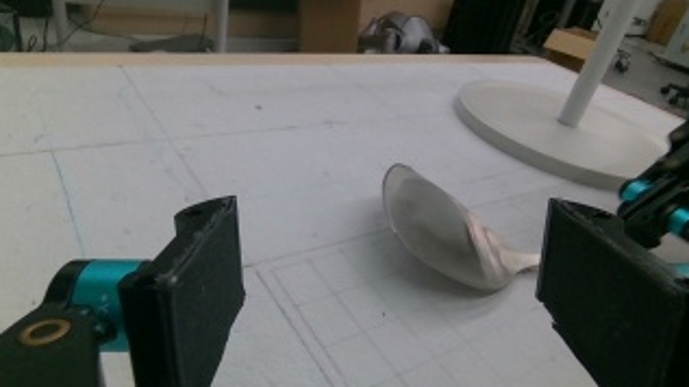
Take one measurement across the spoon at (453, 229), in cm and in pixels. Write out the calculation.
Actual span ≈ 3.3 cm
Endpoints: (428, 267), (468, 209)
Span in pixels = √((468 - 428)² + (267 - 209)²) = 70 px
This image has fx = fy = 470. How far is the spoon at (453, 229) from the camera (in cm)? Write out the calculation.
Depth = focal length · actual span / span in pixels = 470 · 3.3 / 70 = 22.2 cm
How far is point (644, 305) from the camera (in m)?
0.072
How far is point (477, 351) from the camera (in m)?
0.202
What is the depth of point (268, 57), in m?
0.476
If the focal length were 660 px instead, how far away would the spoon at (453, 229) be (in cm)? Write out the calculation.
Depth = focal length · actual span / span in pixels = 660 · 3.3 / 70 = 31.1 cm
